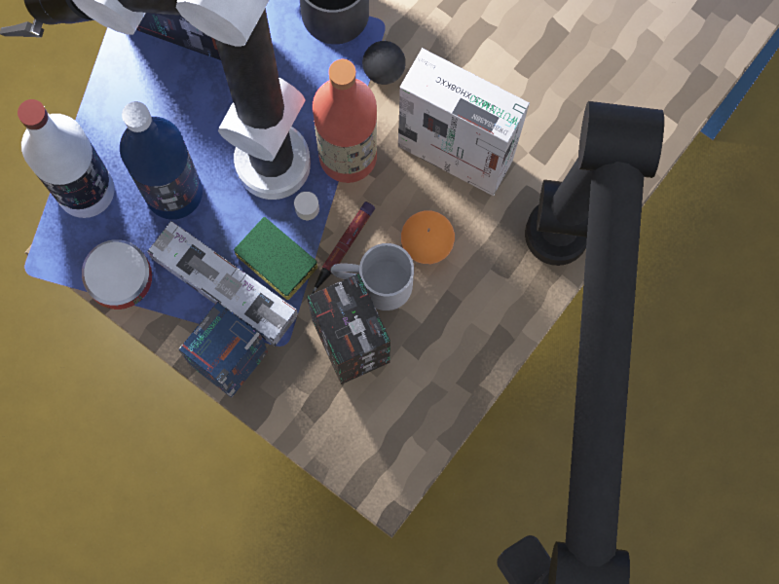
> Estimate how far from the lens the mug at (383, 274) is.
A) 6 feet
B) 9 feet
A
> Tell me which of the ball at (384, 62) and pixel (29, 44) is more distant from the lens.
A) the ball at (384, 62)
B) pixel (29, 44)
B
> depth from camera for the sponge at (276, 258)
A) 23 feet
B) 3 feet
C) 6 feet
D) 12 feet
C
